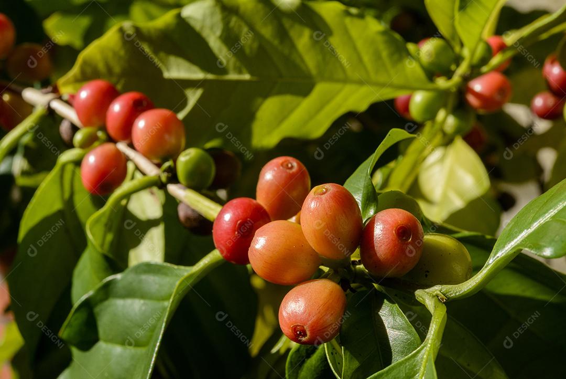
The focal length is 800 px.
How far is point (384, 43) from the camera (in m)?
0.23
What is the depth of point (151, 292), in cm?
19.0
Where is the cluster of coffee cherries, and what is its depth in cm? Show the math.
Pixel: (325, 240)
Opposite edges: (214, 224), (470, 272)
Size in the image = √((470 − 214)² + (272 − 224)²) = 260 px
True size ≈ 5.1 cm
Depth = focal length × true size / size in the image = 800 × 5.1 / 260 = 15.7 cm
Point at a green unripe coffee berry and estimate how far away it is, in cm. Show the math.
Pixel: (441, 262)
Opposite edges: (403, 277), (467, 252)
Size in the image = √((467 − 403)² + (277 − 252)²) = 69 px
True size ≈ 1.4 cm
Depth = focal length × true size / size in the image = 800 × 1.4 / 69 = 16.2 cm
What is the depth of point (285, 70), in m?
0.22
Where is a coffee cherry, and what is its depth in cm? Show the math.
Pixel: (332, 221)
Opposite edges: (323, 184), (340, 259)
Size in the image = √((340 − 323)² + (259 − 184)²) = 77 px
True size ≈ 1.5 cm
Depth = focal length × true size / size in the image = 800 × 1.5 / 77 = 15.6 cm
